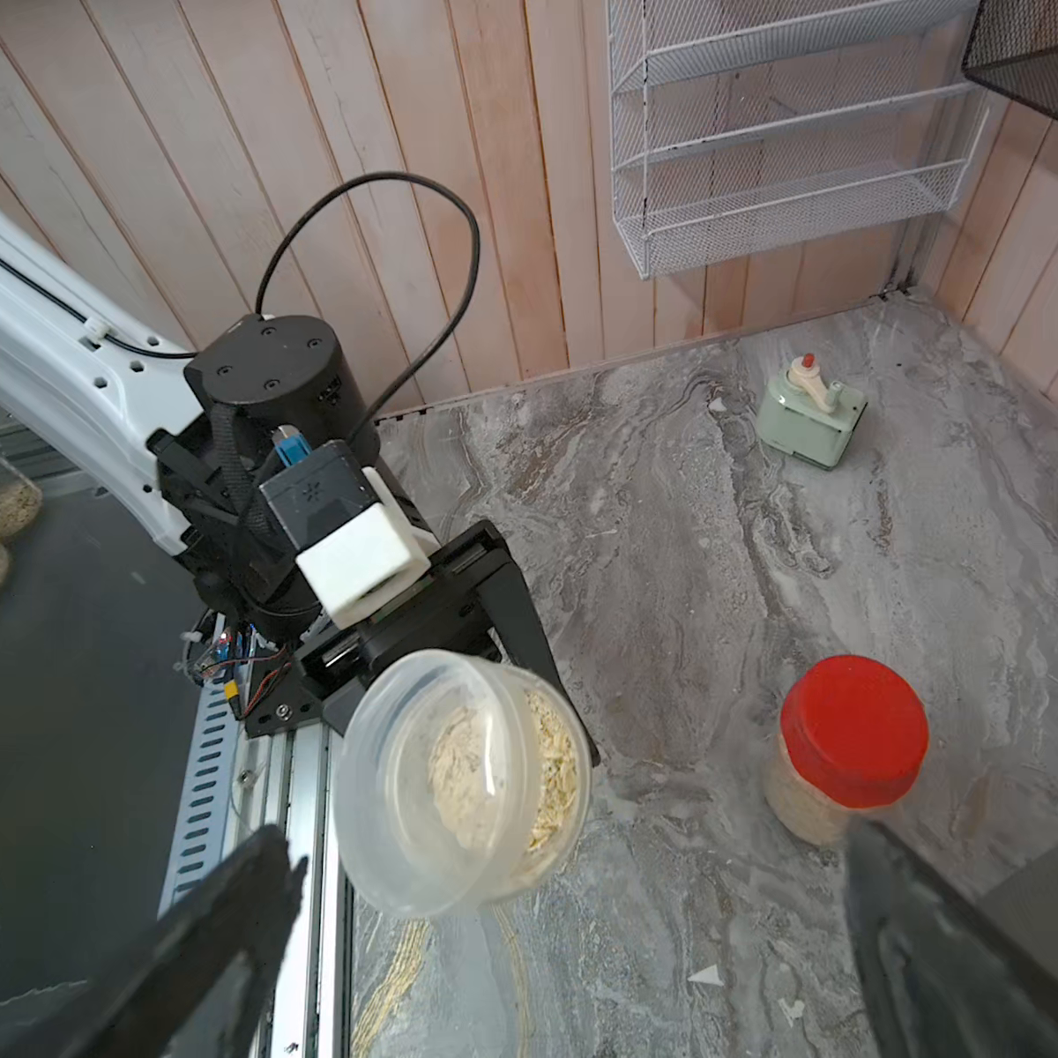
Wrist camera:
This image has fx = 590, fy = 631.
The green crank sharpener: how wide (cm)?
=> 8.6
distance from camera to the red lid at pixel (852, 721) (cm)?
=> 31.1
